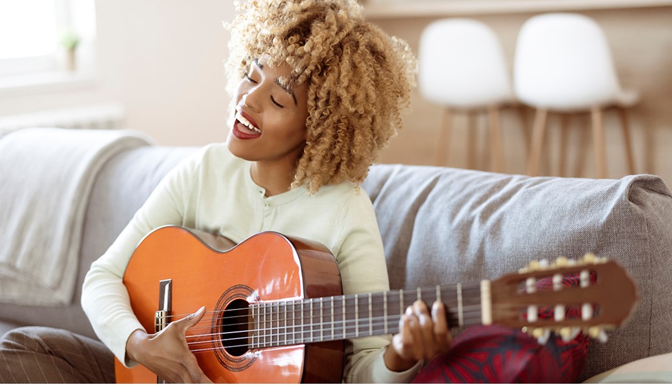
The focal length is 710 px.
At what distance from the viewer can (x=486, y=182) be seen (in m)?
1.46

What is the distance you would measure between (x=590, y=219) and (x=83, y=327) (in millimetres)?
1212

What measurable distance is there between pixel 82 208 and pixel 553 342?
124 cm

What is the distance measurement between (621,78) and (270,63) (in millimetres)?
2714

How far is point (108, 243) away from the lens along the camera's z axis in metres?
1.75

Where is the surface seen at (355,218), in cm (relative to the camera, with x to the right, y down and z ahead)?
(3, 5, 129)

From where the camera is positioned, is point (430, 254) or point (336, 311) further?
point (430, 254)

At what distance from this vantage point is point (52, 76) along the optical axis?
3166 mm

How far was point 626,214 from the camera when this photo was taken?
120 centimetres

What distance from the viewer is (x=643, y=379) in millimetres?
1065

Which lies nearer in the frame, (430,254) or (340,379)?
(340,379)

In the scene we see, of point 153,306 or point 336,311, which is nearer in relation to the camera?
point 336,311

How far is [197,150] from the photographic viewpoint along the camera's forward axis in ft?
5.94

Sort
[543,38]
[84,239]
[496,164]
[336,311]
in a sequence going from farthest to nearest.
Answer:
[496,164], [543,38], [84,239], [336,311]

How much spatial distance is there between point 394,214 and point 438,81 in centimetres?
223

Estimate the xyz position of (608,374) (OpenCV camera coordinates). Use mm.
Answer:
(429, 288, 1126)

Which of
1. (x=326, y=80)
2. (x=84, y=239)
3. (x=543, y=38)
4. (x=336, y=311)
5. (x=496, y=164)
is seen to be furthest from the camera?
(x=496, y=164)

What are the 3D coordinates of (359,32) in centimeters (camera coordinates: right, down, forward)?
(4, -29, 131)

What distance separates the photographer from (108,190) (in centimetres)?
179

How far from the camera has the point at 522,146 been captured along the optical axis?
12.7ft

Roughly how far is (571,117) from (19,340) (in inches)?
117

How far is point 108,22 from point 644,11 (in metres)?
2.48

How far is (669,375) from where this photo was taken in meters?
1.05
